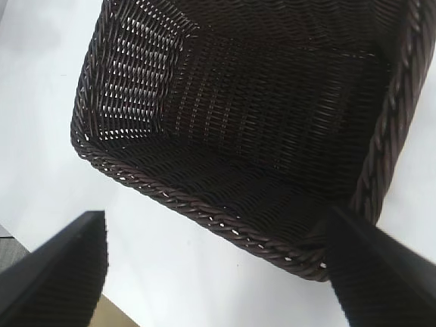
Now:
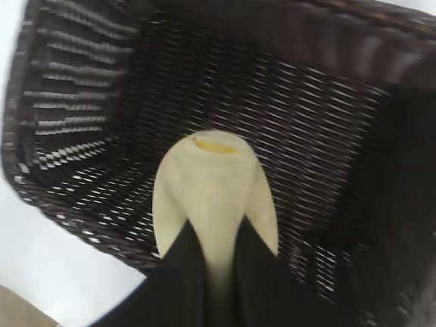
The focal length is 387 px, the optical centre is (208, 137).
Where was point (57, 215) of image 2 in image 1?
[104, 162]
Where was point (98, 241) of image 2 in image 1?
[129, 176]
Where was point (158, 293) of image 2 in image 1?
on the gripper
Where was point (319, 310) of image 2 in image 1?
on the gripper
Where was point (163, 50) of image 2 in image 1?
[198, 56]
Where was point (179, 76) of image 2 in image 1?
[210, 73]
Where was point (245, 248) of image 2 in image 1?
on the gripper
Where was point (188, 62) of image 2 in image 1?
[217, 62]
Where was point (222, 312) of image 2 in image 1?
on the gripper
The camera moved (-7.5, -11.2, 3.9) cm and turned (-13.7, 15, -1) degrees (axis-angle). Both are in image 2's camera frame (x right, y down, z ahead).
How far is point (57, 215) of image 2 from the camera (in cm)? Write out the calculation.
Match in image 1: (104, 162)
Lens distortion: small
Without the rotation = (104, 162) rotated by (13.7, -15, 1) degrees = (-18, 63)
Parallax in y = 63 − 215 = -152 px
Pixels from centre = 63 − 137 = -74 px
Depth = (focal length × move down − pixels from centre × move ahead) ÷ parallax = (387 × (-11.2) − (-74) × 3.9) ÷ (-152) = (-4334.4 − (-288.6)) ÷ (-152) = -4045.8 ÷ (-152) = 26.6 cm
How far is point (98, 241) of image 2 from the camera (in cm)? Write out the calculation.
Match in image 1: (129, 176)
Lens distortion: small
Without the rotation = (129, 176) rotated by (13.7, -15, 1) degrees = (14, 79)
Parallax in y = 79 − 241 = -162 px
Pixels from centre = 79 − 137 = -58 px
Depth = (focal length × move down − pixels from centre × move ahead) ÷ parallax = (387 × (-11.2) − (-58) × 3.9) ÷ (-162) = (-4334.4 − (-226.2)) ÷ (-162) = -4108.2 ÷ (-162) = 25.4 cm
